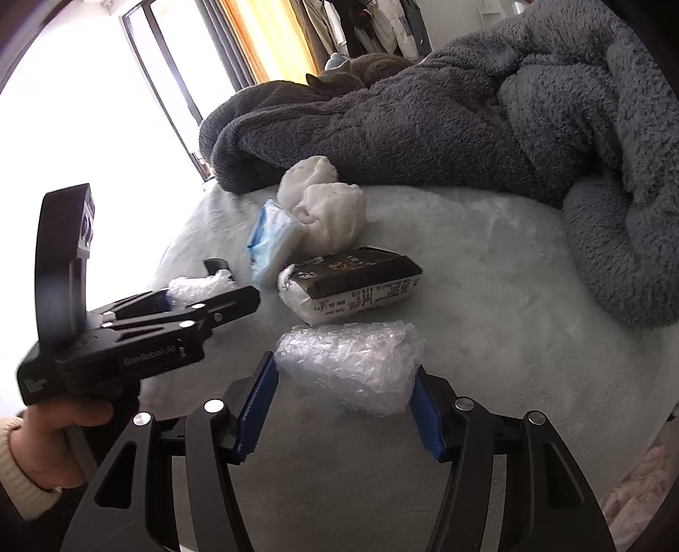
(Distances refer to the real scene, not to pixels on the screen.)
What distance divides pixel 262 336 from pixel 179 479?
0.374 feet

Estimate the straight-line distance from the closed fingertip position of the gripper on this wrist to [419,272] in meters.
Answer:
0.06

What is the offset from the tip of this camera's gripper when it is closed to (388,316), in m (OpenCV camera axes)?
(0.027, -0.019, 0.021)

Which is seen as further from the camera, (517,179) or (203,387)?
(517,179)

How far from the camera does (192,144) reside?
188.1 centimetres

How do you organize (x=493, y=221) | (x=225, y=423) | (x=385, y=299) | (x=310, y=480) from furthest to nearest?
1. (x=493, y=221)
2. (x=385, y=299)
3. (x=310, y=480)
4. (x=225, y=423)

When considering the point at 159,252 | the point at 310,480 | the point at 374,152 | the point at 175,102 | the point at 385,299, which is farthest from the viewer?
the point at 175,102

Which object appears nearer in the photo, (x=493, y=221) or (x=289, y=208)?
(x=493, y=221)

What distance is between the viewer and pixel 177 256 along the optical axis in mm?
300

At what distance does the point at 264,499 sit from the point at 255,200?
1.171 ft

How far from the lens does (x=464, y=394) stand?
0.10m

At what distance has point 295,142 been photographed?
0.29 m

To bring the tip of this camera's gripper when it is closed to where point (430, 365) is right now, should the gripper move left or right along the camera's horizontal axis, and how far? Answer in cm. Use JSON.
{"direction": "right", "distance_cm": 4.5}

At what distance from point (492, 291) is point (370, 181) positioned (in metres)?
0.20

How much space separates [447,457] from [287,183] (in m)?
0.29

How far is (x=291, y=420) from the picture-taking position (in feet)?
0.39

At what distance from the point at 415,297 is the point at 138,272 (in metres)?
1.57

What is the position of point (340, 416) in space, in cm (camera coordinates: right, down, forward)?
(0.0, 6.2, 11.4)

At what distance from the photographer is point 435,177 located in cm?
23.8

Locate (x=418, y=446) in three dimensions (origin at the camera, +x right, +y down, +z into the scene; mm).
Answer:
(34, 70, 94)

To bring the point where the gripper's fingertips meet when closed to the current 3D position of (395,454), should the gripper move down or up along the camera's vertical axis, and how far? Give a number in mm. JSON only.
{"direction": "down", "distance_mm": 36}

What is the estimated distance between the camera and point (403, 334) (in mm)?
93

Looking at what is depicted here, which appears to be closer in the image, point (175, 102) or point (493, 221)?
point (493, 221)

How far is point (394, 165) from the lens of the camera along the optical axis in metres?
0.25

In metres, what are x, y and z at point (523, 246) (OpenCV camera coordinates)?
(0.134, -0.029, 0.153)

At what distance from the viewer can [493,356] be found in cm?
11.1

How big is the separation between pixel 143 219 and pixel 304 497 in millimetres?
1796
